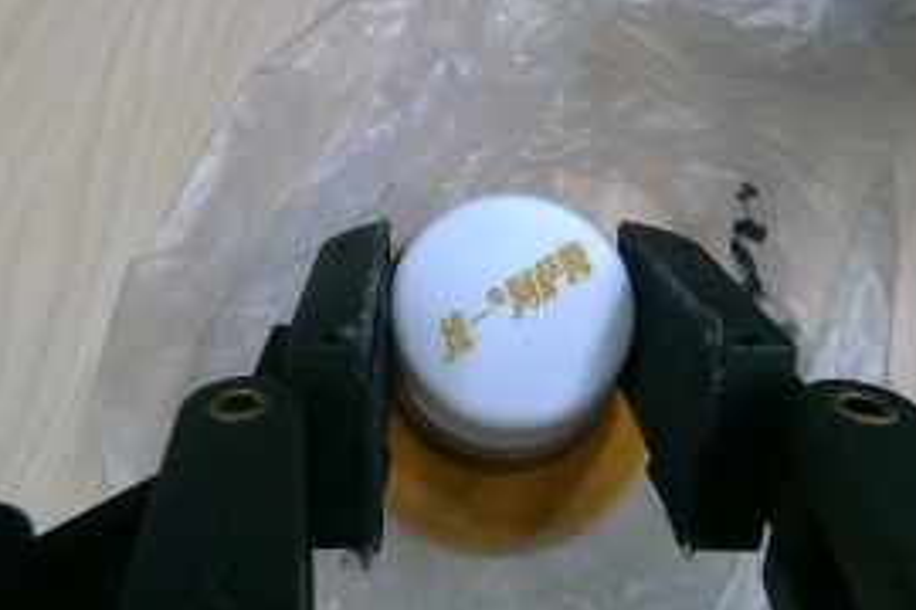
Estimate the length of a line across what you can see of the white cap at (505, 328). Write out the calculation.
Physical span ≈ 3.0 cm
Opposite edges: (395, 328), (632, 328)
Apparent span = 632 − 395 = 237 px
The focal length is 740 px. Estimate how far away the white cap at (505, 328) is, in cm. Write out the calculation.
Distance = focal length × physical span / apparent span = 740 × 3.0 / 237 = 9.4 cm
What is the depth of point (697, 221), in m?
0.252
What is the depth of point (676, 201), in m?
0.258
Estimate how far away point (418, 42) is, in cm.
22.7
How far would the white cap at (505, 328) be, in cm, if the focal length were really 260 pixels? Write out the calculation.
Distance = focal length × physical span / apparent span = 260 × 3.0 / 237 = 3.3 cm
